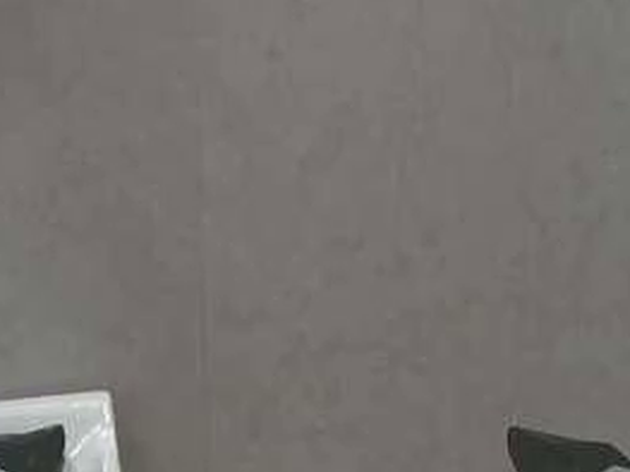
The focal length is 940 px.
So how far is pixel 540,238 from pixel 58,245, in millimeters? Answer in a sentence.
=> Measured point to point, pixel 540,238 and pixel 58,245 are 413 millimeters apart.
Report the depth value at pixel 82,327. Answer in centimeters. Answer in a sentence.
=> The distance between the lens and pixel 82,327 is 72.6 centimeters.
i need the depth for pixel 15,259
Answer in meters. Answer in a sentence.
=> The z-distance from the camera to pixel 15,259 is 0.697 meters.
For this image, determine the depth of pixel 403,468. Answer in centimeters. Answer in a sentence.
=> The camera sees pixel 403,468 at a depth of 84.8 centimeters.
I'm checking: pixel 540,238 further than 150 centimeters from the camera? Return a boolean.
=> false
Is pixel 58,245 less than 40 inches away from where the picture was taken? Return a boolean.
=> true
